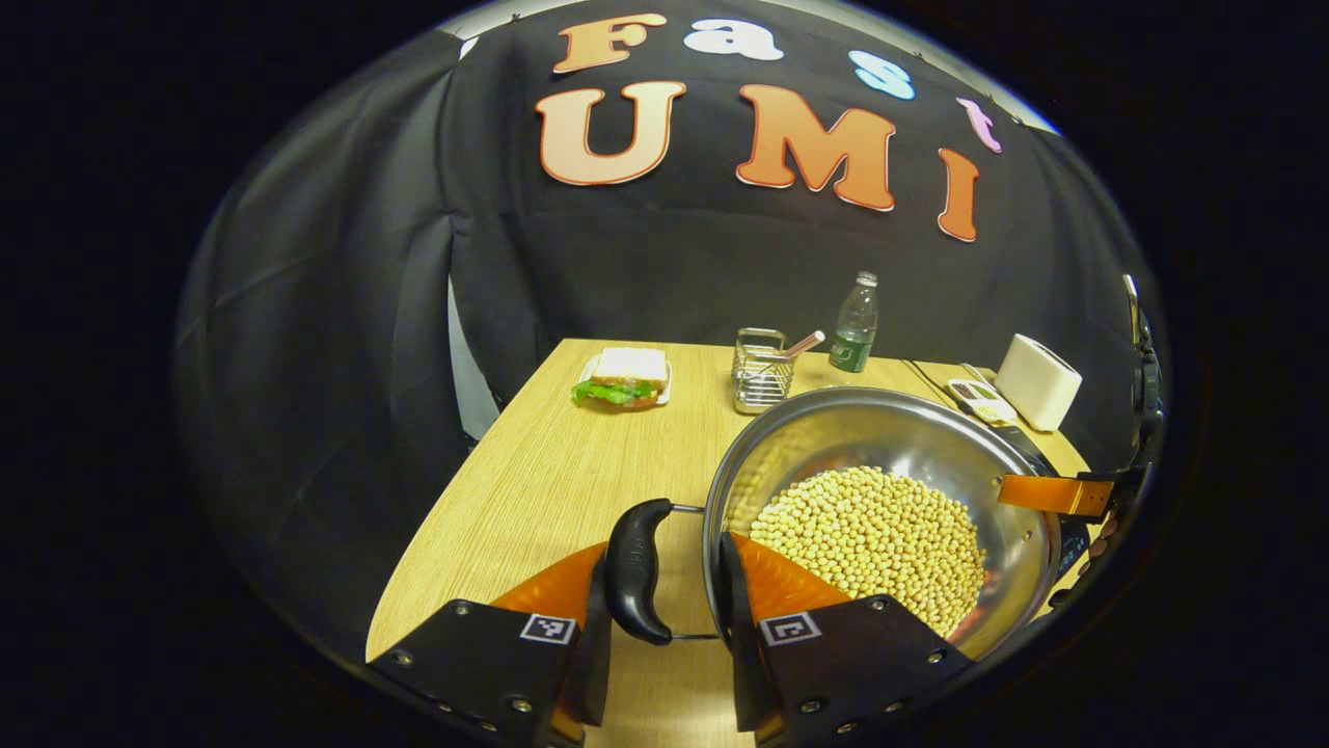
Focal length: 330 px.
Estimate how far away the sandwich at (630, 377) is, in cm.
45.5
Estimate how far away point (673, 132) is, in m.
0.491
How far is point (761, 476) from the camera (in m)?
0.206
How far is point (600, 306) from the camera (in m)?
0.762
